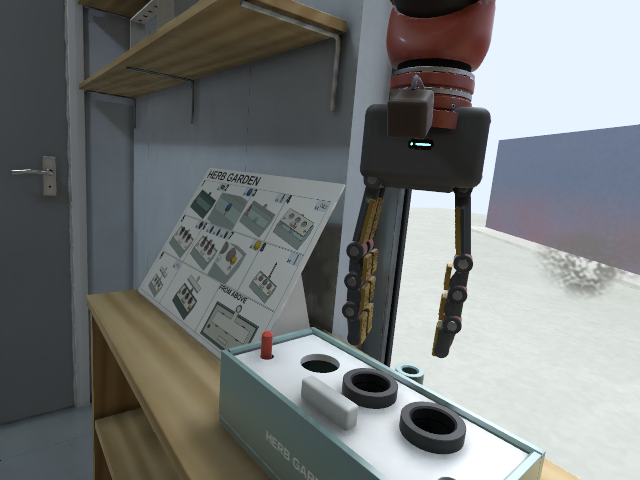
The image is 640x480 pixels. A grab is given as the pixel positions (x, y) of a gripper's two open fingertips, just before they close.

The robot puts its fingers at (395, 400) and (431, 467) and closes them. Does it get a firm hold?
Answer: No

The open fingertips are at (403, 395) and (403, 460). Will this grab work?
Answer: No

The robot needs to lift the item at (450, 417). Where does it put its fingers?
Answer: [[387, 416], [478, 442]]

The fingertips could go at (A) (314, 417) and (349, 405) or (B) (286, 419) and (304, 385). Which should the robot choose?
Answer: A

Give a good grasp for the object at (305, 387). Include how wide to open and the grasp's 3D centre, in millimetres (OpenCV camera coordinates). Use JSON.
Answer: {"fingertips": [[290, 387], [366, 433]], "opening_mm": 86, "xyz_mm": [5, 144, 343]}

